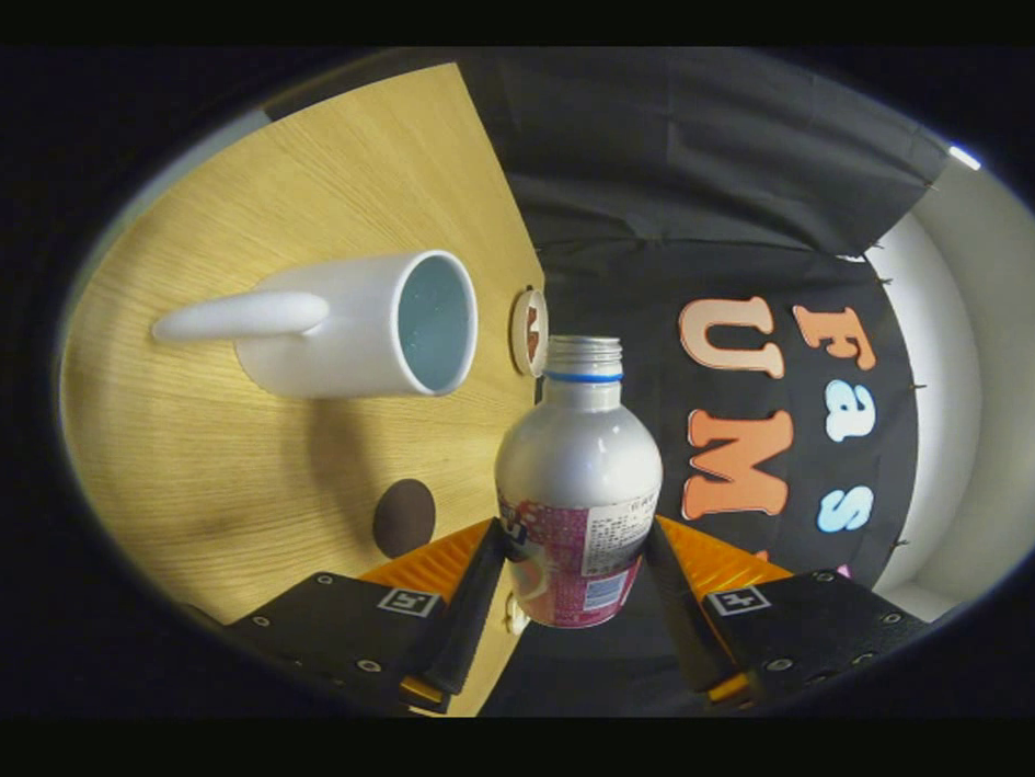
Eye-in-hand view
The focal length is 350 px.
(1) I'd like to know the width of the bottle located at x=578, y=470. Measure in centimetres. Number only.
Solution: 5.8
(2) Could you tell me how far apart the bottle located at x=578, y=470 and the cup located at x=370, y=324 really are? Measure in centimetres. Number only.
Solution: 7.9
